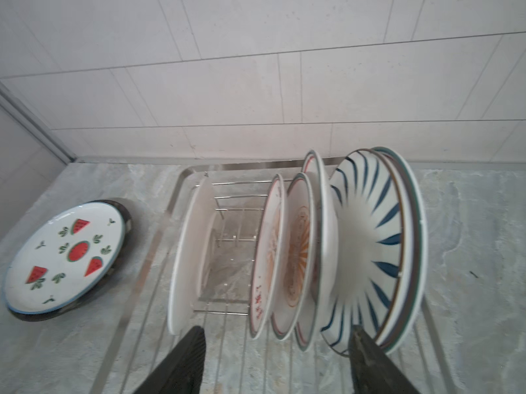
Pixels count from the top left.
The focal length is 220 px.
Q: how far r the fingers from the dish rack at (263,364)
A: 24cm
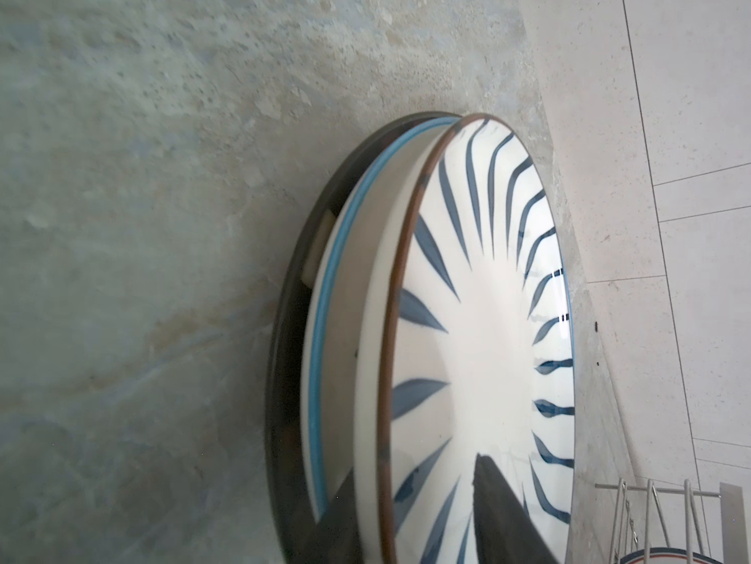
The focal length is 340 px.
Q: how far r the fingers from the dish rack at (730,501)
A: 32cm
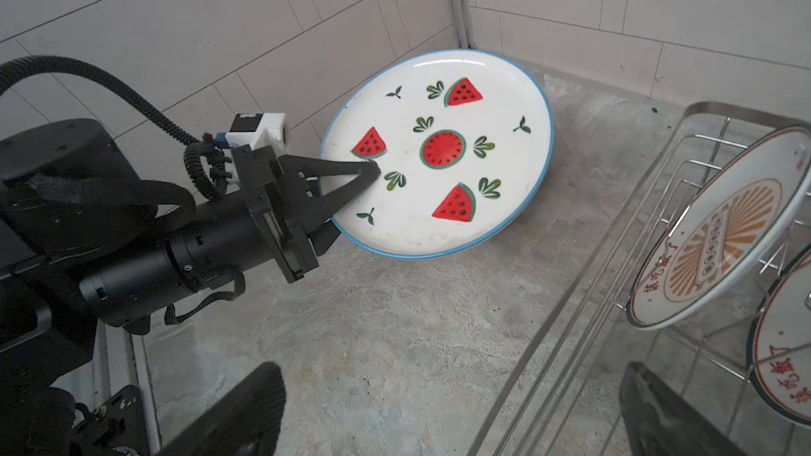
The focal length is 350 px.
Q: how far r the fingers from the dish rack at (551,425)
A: 26cm
